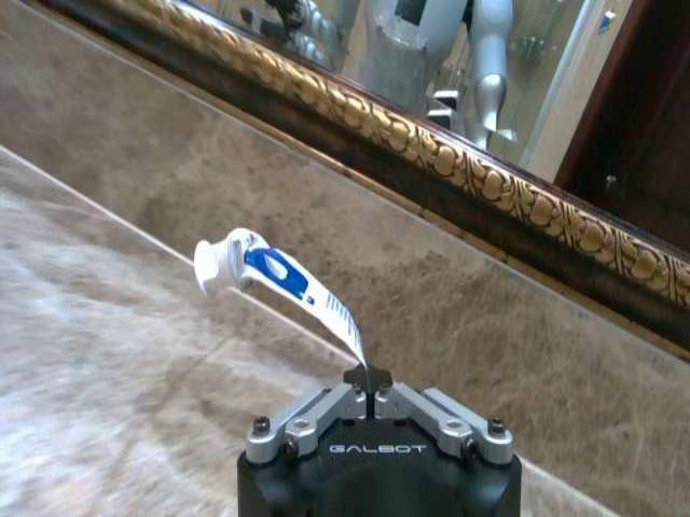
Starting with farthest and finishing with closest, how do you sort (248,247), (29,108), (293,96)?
(29,108) → (293,96) → (248,247)

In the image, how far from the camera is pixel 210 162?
13.24 inches

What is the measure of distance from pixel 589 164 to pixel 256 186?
1.240 metres

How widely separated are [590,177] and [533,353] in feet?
3.675

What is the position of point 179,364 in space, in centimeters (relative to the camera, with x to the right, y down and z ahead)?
(-12.9, 5.6, 26.7)

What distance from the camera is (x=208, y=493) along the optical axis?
0.677ft

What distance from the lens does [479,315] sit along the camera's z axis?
0.308 meters

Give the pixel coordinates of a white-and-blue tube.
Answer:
[283, 280]

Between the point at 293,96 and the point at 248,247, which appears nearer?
the point at 248,247

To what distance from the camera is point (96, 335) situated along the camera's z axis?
0.257 metres

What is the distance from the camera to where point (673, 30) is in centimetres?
100.5

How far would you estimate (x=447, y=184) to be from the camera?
0.280m

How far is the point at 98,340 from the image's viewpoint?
0.255 meters

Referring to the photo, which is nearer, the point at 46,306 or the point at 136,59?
the point at 46,306

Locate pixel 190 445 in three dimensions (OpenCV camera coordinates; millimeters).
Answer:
(-101, 86, 223)

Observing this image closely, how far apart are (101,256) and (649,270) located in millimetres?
455

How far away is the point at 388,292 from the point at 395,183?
7.5cm

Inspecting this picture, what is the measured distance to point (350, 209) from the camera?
31.4 cm
